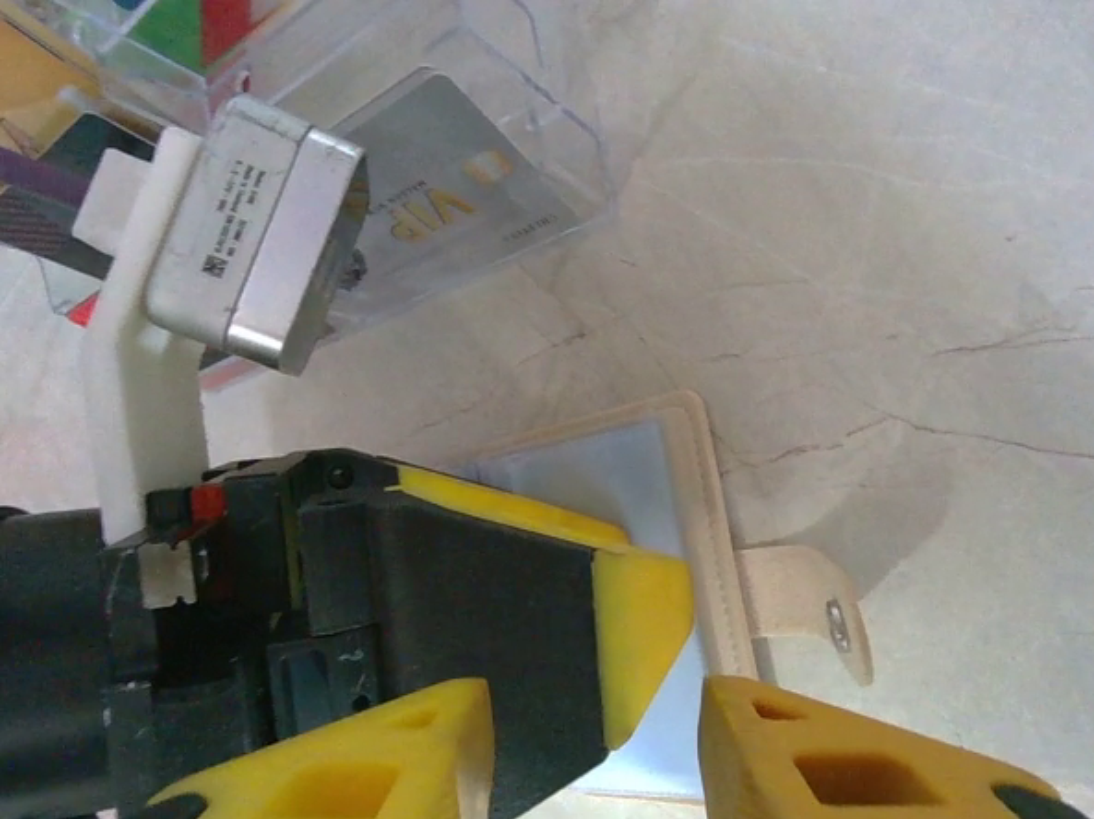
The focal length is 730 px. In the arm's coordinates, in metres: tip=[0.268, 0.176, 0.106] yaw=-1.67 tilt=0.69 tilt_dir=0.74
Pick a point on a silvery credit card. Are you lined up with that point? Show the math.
Silvery credit card: pixel (452, 176)
Going straight down, the gripper lands at: (798, 583)
Error right in the picture ≈ -0.076 m
Error up in the picture ≈ 0.102 m
Picture right, in the arm's axes = (cos(yaw), sin(yaw)) = (cos(-1.67), sin(-1.67)) = (-0.099, -0.995)
Picture up, in the arm's axes = (-sin(yaw), cos(yaw)) = (0.995, -0.099)
Move = error right × picture right + error up × picture up = -0.076 × (-0.099, -0.995) + 0.102 × (0.995, -0.099) = (0.109, 0.066) m
Target = tip + move = (0.268, 0.176) + (0.109, 0.066) = (0.377, 0.242) m
Length of the move = √(0.109² + 0.066²) = 0.127 m
Lined up (within 0.02 m)? 0.127 ≥ 0.02, so no
